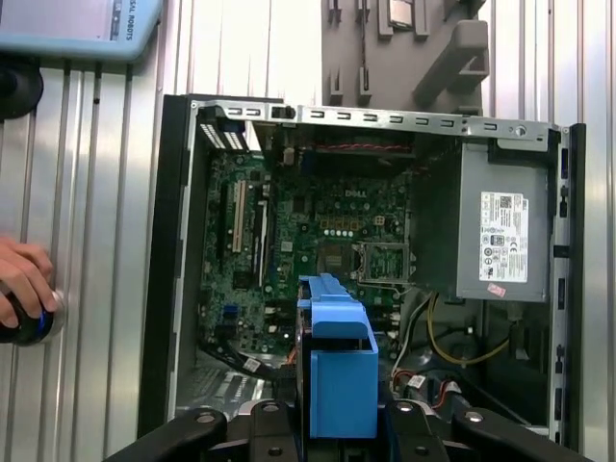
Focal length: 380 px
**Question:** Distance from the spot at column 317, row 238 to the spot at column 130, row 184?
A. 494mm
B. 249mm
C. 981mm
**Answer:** B

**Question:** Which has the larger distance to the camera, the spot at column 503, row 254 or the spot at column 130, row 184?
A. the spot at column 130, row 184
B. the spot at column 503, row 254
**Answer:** A

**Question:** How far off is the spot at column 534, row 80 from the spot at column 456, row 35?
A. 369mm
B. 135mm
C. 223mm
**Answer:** C

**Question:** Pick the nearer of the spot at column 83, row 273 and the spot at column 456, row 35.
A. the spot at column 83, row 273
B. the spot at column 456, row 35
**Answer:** B

